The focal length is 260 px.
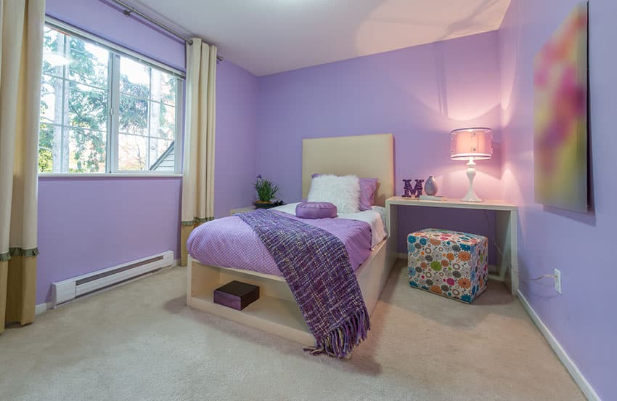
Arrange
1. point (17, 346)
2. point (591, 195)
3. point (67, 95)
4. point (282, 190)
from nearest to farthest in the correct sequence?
point (591, 195) < point (17, 346) < point (67, 95) < point (282, 190)

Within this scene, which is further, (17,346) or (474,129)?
(474,129)

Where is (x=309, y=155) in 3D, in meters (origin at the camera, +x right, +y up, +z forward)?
(0.01, 0.60, 3.42)

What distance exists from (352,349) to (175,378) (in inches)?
33.0

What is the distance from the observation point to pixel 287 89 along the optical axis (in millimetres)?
3668

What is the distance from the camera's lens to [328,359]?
1298 millimetres

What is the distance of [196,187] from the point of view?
286cm

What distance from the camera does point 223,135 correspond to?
10.7ft

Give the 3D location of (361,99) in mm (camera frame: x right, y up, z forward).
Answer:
(649, 1240, 3219)

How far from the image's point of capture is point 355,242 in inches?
62.9

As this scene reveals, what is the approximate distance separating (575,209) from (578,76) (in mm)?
582

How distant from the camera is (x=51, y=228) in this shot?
1.84 meters

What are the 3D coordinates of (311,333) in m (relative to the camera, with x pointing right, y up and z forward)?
(0.01, -0.72, 1.41)

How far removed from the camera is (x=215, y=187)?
3.19 meters

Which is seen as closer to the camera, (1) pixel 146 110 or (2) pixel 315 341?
(2) pixel 315 341

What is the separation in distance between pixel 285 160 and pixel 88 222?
2.29 metres

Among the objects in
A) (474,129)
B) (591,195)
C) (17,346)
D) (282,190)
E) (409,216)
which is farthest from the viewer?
(282,190)

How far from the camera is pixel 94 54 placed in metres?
2.15

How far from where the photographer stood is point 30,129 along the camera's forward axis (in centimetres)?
160

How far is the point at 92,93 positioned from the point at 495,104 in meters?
3.70

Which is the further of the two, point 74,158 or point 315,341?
point 74,158

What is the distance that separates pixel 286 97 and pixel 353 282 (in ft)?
9.91

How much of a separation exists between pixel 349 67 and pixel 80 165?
297 centimetres
